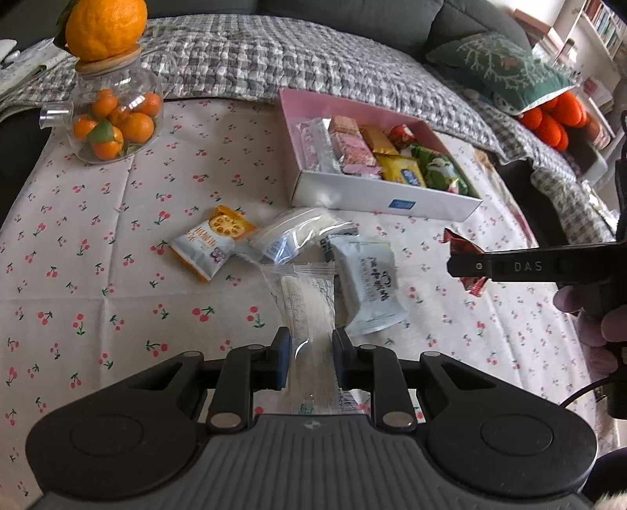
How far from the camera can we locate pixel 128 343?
18.3 cm

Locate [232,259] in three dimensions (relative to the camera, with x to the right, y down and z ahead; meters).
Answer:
(-0.067, -0.006, 0.244)

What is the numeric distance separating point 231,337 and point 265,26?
696 millimetres

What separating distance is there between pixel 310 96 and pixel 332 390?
378 millimetres

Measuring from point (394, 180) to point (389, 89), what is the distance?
0.234 m

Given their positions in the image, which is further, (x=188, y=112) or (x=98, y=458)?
(x=188, y=112)

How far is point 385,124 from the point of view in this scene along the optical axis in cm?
41.9

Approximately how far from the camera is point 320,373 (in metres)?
0.133

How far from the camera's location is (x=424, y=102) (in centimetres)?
46.0

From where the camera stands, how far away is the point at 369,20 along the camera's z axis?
24.85 inches

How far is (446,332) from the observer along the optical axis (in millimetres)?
253

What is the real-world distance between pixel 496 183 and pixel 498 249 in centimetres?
20.6

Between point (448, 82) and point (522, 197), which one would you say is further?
point (448, 82)

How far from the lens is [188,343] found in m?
0.197

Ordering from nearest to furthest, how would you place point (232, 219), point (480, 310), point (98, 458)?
point (98, 458) → point (232, 219) → point (480, 310)

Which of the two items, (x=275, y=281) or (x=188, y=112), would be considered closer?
(x=275, y=281)

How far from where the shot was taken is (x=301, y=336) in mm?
141

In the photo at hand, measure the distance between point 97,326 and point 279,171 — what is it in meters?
0.246

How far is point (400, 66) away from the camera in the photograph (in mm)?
571

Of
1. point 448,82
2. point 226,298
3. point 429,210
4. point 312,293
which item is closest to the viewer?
point 312,293

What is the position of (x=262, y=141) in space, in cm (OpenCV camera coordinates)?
(-6.1, -16.0, 34.6)

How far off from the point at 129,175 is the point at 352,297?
0.268m

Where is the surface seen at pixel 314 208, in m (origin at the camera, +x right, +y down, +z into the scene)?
(0.003, -0.057, 0.280)
